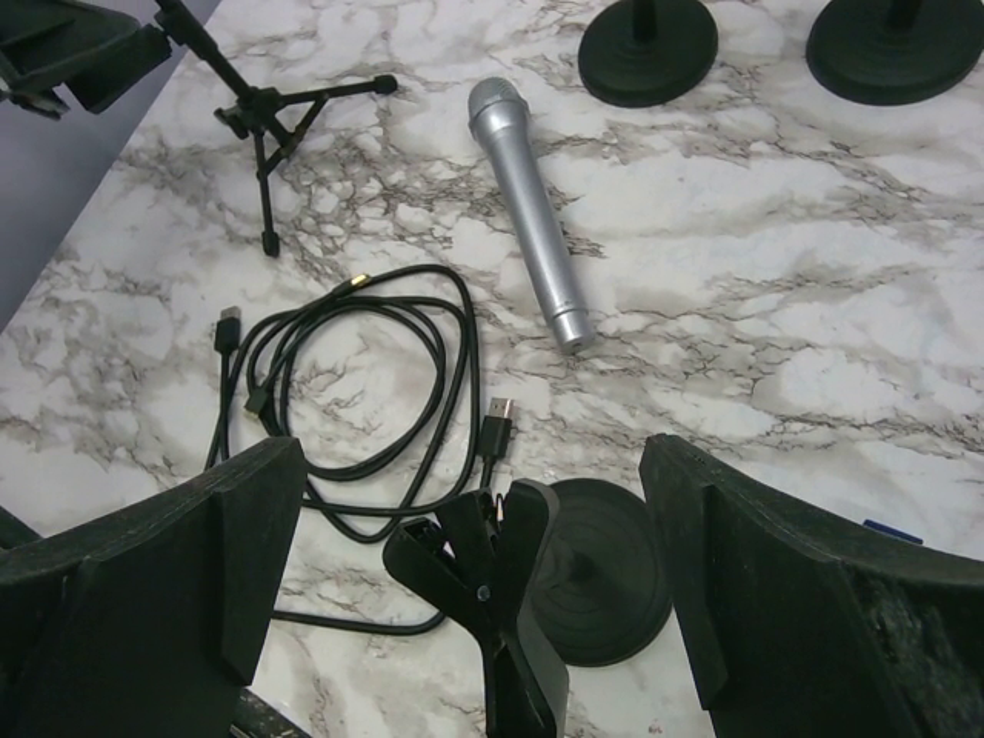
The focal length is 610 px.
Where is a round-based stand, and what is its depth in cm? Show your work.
Location: (600, 600)
Edges: (572, 481), (616, 661)
Size in the image = √((616 - 572)² + (661 - 481)²) = 185 px
Real size ≈ 10.6 cm
Depth = focal length · real size / size in the image = 610 · 10.6 / 185 = 35.0 cm
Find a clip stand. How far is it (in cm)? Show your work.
Location: (648, 49)
Edges: (578, 53), (715, 53)
Size in the image = 715 - 578 = 137 px
Real size ≈ 10.8 cm
Depth = focal length · real size / size in the image = 610 · 10.8 / 137 = 48.1 cm
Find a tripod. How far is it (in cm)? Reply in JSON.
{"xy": [257, 106], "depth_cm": 50.4}
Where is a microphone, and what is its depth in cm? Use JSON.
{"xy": [497, 108], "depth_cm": 45.7}
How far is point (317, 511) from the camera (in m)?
0.435
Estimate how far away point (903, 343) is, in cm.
36.3
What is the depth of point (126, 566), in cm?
7.9
